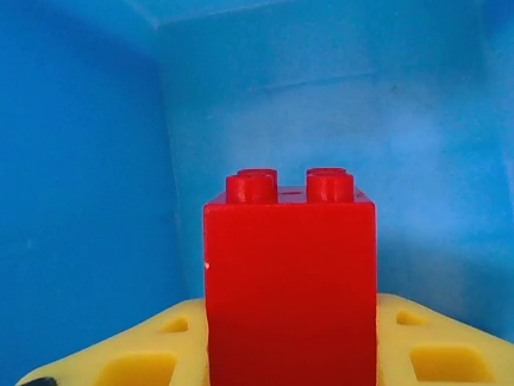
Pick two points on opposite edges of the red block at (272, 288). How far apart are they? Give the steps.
Real span: about 2.9 cm
Endpoints: (206, 288), (375, 288)
Span in the image = 375 - 206 = 169 px
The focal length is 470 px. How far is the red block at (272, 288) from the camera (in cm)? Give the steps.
Depth = focal length * real span / span in the image = 470 * 2.9 / 169 = 8.1 cm
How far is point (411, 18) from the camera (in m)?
0.176
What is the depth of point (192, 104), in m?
0.183
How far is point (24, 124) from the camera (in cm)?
10.0
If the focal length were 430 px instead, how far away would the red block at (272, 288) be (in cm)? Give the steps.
Depth = focal length * real span / span in the image = 430 * 2.9 / 169 = 7.4 cm
